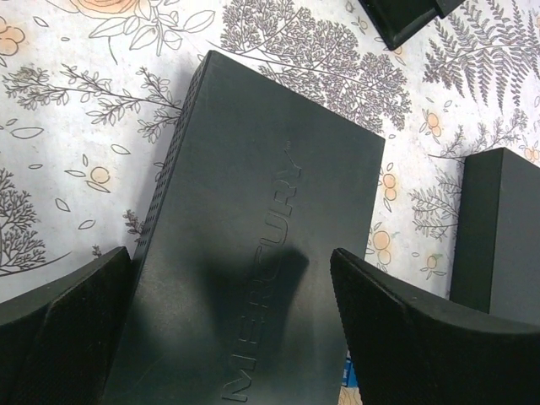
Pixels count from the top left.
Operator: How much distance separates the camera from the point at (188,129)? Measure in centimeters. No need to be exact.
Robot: 14 centimeters
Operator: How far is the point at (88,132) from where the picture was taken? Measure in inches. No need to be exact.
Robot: 6 inches
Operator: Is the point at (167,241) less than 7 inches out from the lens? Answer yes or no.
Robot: Yes
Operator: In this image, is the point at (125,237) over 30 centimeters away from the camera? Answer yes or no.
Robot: No
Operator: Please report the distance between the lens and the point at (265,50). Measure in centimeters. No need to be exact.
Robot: 19 centimeters
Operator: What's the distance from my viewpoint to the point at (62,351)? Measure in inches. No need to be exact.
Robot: 3 inches
